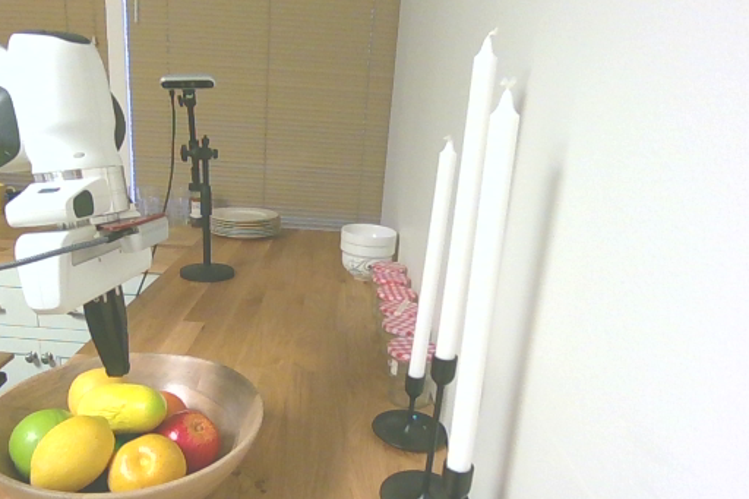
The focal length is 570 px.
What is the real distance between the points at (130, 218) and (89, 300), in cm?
10.7
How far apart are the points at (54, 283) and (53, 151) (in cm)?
12.8
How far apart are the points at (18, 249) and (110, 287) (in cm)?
11.4
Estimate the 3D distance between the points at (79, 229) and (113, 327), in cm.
12.2
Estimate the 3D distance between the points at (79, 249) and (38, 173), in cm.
8.1
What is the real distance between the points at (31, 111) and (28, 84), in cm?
2.4
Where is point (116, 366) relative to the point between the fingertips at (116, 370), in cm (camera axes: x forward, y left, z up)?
-1.2, -0.4, 0.6
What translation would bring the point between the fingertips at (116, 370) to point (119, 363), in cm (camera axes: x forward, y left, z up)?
-1.5, -0.8, 1.0
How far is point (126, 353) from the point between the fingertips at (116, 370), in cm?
2.2
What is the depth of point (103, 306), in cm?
59.1
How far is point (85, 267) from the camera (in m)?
0.553
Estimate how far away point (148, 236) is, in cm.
67.3
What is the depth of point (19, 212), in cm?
50.7
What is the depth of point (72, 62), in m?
0.523
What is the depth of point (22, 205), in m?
0.507
